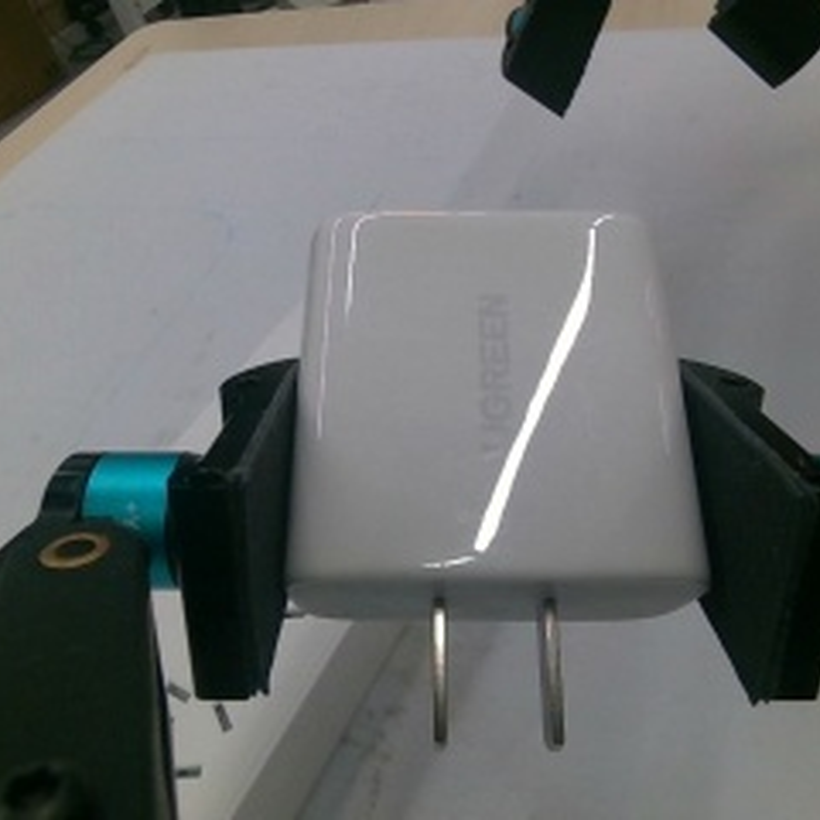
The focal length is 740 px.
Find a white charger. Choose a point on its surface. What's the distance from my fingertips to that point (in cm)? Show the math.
Where the fingertips would meet: pixel (480, 459), depth ≈ 11.4 cm
White charger: pixel (493, 503), depth ≈ 8.9 cm
Ahead = object depth − fingertip depth = 8.9 − 11.4 = -2.5 cm
Right of the fingertips ≈ 0.0 cm
Down from the fingertips ≈ 0.4 cm
Distance = √(ahead² + right² + down²) = √((-2.5)² + 0.0² + 0.4²) = 2.5 cm
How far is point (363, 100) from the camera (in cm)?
43.3
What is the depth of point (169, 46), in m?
0.558
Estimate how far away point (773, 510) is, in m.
0.076
